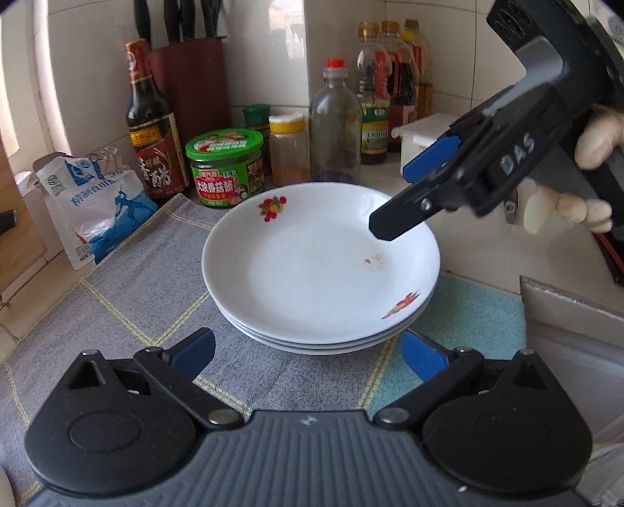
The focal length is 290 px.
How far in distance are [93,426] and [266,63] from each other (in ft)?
1.468

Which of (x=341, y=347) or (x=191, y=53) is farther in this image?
(x=191, y=53)

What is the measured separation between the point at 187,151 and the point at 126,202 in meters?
0.099

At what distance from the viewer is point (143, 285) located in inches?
10.03

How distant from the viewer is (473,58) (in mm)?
498

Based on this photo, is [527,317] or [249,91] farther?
[249,91]

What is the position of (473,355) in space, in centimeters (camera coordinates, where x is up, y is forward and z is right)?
(-3.2, 8.5, 5.7)

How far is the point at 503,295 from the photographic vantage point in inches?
8.79

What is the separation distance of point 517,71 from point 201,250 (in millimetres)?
790

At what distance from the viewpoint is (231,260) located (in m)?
0.207

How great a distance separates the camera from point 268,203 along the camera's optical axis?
0.768 ft

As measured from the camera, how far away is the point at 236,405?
6.58 inches

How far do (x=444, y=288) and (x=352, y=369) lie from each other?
0.114 metres

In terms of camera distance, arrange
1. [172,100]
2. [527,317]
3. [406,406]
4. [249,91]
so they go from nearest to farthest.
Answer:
[406,406] → [527,317] → [172,100] → [249,91]

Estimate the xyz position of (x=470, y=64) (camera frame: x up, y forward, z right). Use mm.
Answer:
(491, 512, 401)

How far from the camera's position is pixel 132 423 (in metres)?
0.050

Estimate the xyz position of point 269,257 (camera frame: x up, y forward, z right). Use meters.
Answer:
(0.004, 0.213, -0.029)

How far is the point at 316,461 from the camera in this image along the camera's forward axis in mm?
46

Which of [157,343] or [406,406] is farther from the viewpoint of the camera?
[157,343]

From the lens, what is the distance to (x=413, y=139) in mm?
352

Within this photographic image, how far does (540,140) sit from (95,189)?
419mm

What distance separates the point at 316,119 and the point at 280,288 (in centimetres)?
22.7

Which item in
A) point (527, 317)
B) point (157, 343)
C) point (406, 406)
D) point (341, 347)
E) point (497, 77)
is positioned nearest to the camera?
point (406, 406)
